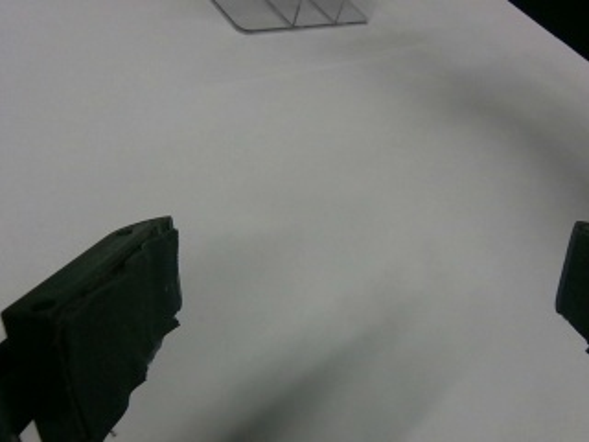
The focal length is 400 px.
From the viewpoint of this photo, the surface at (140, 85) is 21.5 cm away.
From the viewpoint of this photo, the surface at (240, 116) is 22.1 cm away.
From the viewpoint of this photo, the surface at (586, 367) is 18.3 cm away.
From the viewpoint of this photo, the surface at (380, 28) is 33.1 cm away.
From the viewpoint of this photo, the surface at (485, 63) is 35.1 cm away.
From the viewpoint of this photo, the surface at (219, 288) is 16.1 cm away.
